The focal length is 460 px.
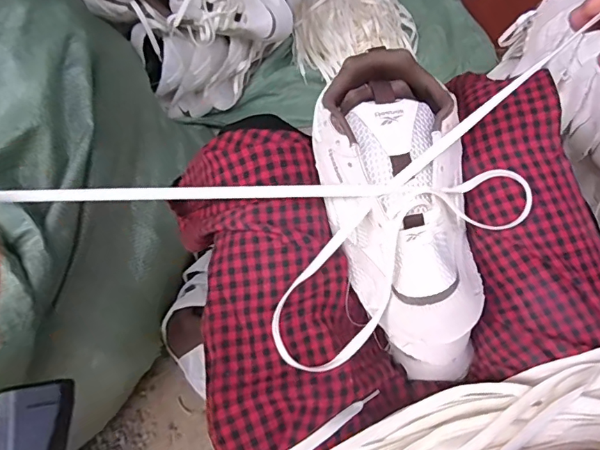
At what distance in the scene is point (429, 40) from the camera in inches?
36.81

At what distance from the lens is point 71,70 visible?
24.93 inches

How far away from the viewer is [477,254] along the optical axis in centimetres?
35.9

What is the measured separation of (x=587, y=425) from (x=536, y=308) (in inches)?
3.26

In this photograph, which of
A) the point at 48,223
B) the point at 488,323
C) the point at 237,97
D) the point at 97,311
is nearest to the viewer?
the point at 488,323

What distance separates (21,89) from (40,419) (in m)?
0.444

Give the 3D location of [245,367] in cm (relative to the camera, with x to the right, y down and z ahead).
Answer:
(-3.6, 10.1, 34.8)

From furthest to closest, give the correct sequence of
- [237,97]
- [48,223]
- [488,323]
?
[237,97], [48,223], [488,323]

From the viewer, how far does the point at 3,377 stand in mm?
530

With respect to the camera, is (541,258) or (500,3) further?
(500,3)

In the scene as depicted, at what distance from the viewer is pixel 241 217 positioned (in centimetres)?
35.4

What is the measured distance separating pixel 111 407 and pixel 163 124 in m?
0.419

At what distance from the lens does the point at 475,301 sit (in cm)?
32.3

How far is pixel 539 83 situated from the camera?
0.345 metres

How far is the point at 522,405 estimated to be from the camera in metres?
0.297

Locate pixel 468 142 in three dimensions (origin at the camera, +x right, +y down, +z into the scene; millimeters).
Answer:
(138, -68, 359)

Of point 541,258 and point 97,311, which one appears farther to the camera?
point 97,311

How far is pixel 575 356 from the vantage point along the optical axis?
0.306 metres

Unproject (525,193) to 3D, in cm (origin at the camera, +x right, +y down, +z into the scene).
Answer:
(17.3, -2.5, 33.0)

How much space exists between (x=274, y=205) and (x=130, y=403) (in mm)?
592

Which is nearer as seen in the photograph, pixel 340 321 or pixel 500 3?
pixel 340 321

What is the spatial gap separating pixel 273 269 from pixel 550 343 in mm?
210

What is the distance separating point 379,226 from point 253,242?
94 millimetres
